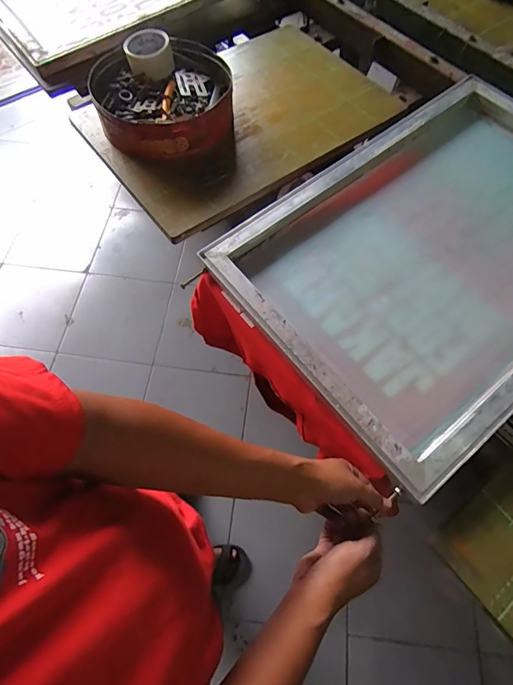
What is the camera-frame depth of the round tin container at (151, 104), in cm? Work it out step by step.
Opposite edges: (87, 89), (233, 89)
Actual size across the line of sight ~ 28.2 cm
Apparent size = 233 - 87 = 146 px
Focal length ~ 370 px
Depth = focal length * actual size / apparent size = 370 * 28.2 / 146 = 71.5 cm
